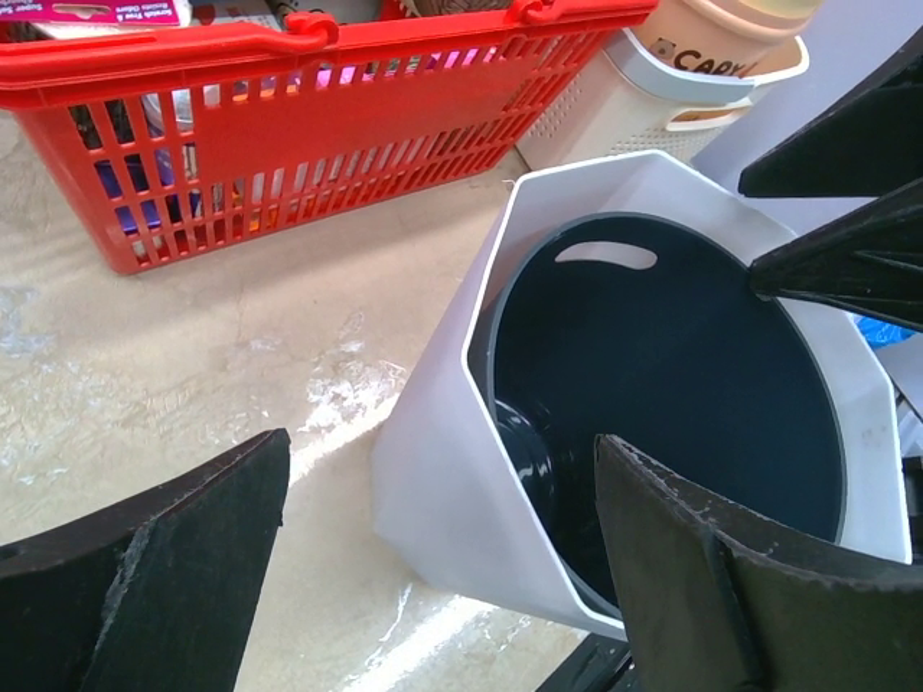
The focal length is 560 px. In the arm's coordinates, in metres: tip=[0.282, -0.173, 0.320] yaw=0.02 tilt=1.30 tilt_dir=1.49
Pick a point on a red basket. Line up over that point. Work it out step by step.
Red basket: pixel (322, 118)
Going straight down, the gripper lands at: (310, 551)
Error right in the image ≈ -0.039 m (measured parallel to the ground, though from here the point appears right of the landing spot)
Error up in the image ≈ 0.246 m
Image right, in the arm's axes = (cos(yaw), sin(yaw)) = (cos(0.02), sin(0.02)) = (1.000, 0.020)
Image up, in the arm's axes = (-sin(yaw), cos(yaw)) = (-0.020, 1.000)
Move = error right × image right + error up × image up = -0.039 × (1.000, 0.020) + 0.246 × (-0.020, 1.000) = (-0.044, 0.245) m
Target = tip + move = (0.282, -0.173) + (-0.044, 0.245) = (0.238, 0.072) m
Length of the move = √((-0.044)² + 0.245²) = 0.249 m
Lined up before moving (within 0.02 m)? 0.249 ≥ 0.02, so no
